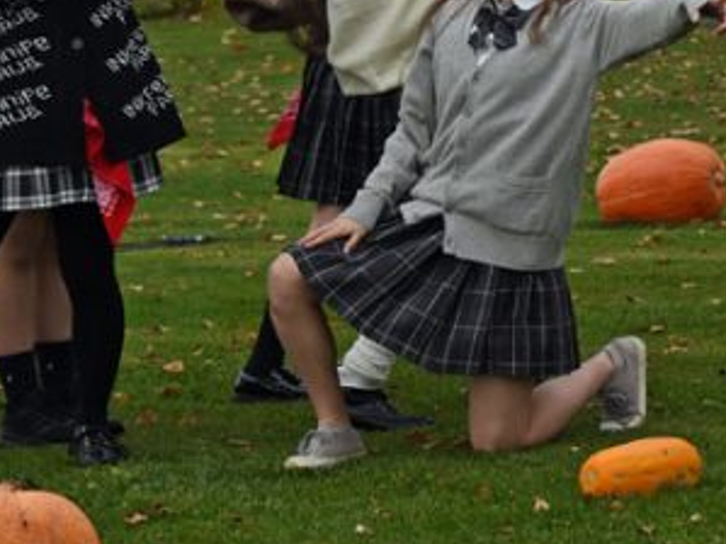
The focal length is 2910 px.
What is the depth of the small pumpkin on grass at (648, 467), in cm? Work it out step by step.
Endpoints: (577, 478), (703, 458)
True size ≈ 28.6 cm
Size in pixels = √((703 − 577)² + (478 − 458)²) = 128 px
Distance = focal length × true size ÷ size in pixels = 2910 × 28.6 ÷ 128 = 650.2 cm
